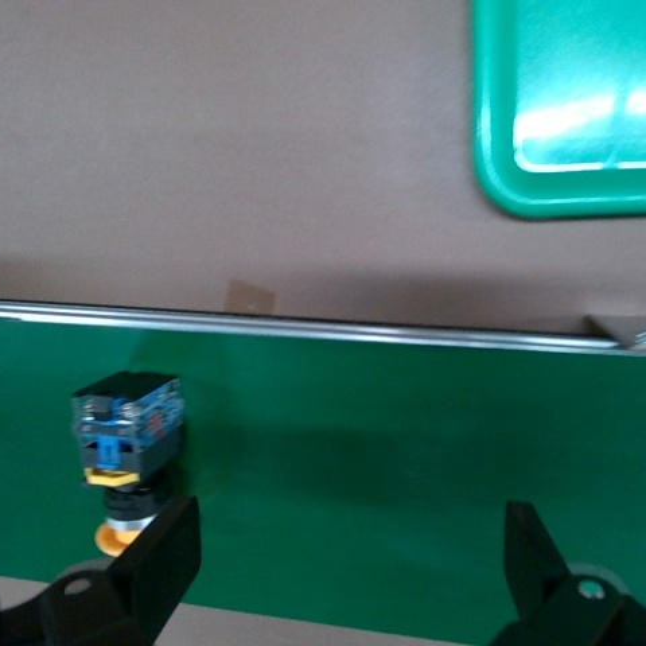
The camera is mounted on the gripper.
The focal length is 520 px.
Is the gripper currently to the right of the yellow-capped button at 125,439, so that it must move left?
yes
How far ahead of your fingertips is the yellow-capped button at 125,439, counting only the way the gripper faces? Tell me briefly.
The yellow-capped button at 125,439 is 5.0cm ahead.
